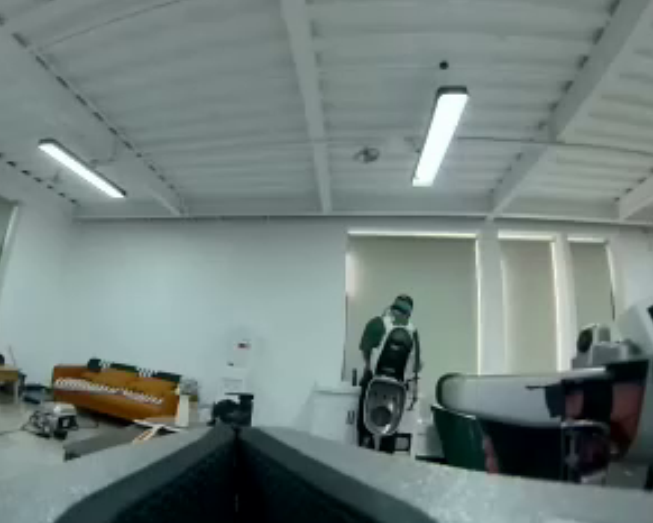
The spot at (x=23, y=176) is how far from the spot at (x=108, y=124)? Measure in feet. No need to be exact. Answer in a sentence.
My estimate is 7 feet.

What's the as-the-crow-flies distance from the spot at (x=465, y=353) to the spot at (x=344, y=281)? Measure in feet. No need to be exact. Tell me briefly.
Around 5 feet, point to point.

What's the distance to the spot at (x=23, y=176) from the camera position? Measure in feet. No need to be exact. Answer in a sentence.
The spot at (x=23, y=176) sits about 11 feet away.

Tell me which of the spot at (x=113, y=257) and the spot at (x=108, y=124) is more distant from the lens. Tell me briefly.
the spot at (x=113, y=257)

Is the spot at (x=429, y=209) at less than 30 feet from the camera?
Yes.

I need to know if the spot at (x=268, y=342) is closer than 20 feet to the camera.
Yes.

Find the depth of the spot at (x=465, y=353). Measure in feet. No need to be exact. Tell me briefly.
Somewhere near 13 feet.

